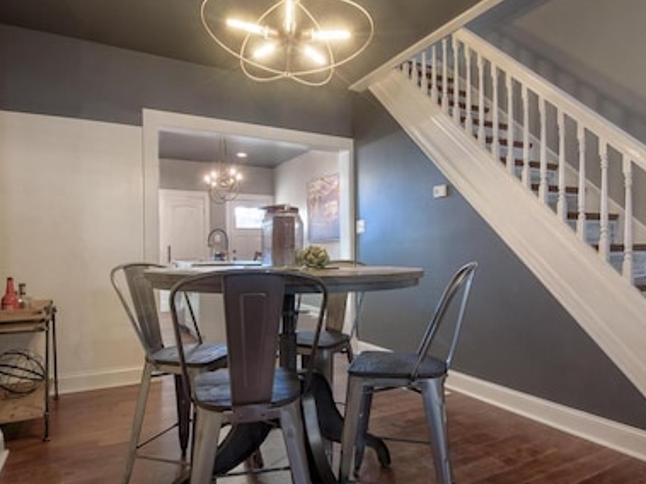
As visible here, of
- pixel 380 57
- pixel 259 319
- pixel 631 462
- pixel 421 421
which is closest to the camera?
pixel 259 319

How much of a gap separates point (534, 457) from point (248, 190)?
6593 millimetres

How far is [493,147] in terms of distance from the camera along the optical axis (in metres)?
2.92

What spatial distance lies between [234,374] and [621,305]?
6.66 feet

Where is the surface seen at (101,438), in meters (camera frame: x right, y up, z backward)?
(-1.23, -1.10, -2.44)

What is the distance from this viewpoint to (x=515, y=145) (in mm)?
3300

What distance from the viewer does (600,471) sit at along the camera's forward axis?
1952 mm

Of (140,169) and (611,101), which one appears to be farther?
(140,169)

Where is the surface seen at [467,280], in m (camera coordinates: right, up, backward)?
(0.54, -0.14, -1.60)

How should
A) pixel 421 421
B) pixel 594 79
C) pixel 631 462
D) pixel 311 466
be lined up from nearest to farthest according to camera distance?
pixel 311 466, pixel 631 462, pixel 421 421, pixel 594 79

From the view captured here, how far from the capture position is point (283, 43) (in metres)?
2.34

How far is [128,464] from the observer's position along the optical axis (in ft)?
5.94

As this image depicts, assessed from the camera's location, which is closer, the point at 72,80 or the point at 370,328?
the point at 72,80

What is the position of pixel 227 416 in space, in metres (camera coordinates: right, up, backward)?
(-0.27, -0.51, -1.25)

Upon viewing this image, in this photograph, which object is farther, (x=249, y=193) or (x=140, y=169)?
(x=249, y=193)

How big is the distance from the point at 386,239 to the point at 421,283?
26.3 inches

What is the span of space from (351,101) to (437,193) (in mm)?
1670

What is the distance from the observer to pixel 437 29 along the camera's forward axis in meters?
3.31

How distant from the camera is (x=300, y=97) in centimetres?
432

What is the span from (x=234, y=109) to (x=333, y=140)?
1014 millimetres

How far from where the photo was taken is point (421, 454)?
2.15 meters

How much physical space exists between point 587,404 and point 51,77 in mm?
4187

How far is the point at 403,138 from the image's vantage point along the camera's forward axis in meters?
3.87
